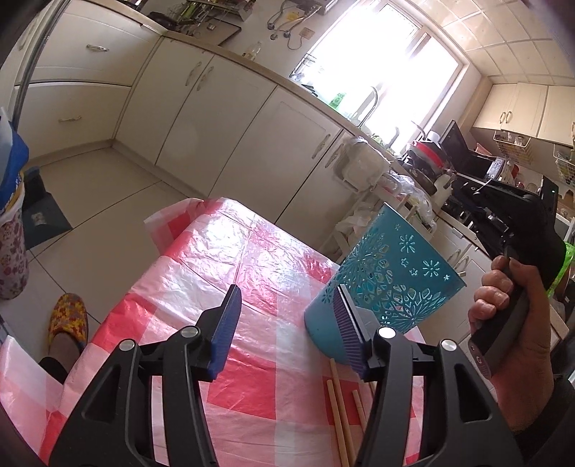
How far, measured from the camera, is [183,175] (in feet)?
3.49

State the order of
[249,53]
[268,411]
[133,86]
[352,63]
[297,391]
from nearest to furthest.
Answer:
1. [268,411]
2. [297,391]
3. [133,86]
4. [249,53]
5. [352,63]

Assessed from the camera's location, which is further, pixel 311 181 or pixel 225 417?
pixel 311 181

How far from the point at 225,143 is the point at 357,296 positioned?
3.286 feet

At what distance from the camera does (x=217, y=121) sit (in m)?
0.94

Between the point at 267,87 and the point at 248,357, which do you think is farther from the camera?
the point at 267,87

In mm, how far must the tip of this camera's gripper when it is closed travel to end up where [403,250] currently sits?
109

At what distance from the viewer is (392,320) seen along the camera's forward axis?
0.18m

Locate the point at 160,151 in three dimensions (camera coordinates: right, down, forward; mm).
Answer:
(-677, -442, 1000)

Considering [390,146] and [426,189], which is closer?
[426,189]

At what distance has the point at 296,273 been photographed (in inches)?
12.78

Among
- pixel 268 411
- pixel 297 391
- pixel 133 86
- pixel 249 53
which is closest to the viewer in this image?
pixel 268 411

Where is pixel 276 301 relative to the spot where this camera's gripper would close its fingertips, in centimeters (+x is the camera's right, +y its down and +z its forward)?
(-1.0, 4.3, 11.8)

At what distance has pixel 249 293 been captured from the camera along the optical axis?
0.752 feet

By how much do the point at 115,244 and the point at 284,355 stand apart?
0.73m

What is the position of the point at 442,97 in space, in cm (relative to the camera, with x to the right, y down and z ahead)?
(136.7, -118.2, 128.5)

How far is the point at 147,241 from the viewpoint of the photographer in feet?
2.38

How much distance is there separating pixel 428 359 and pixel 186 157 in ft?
3.93

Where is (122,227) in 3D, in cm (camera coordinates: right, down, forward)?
(-62.6, -2.5, 68.2)

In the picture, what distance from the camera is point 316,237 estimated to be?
1183 millimetres

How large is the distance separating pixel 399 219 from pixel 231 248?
7.70 inches

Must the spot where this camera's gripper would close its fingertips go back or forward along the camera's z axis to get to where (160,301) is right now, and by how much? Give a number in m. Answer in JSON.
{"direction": "forward", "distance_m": 0.021}

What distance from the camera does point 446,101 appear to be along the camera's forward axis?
1247 millimetres

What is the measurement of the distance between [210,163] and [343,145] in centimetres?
66.1

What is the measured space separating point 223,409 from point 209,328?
0.293ft

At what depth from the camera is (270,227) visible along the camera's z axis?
1.280ft

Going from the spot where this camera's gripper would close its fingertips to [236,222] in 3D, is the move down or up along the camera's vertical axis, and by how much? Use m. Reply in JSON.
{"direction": "up", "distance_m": 0.052}
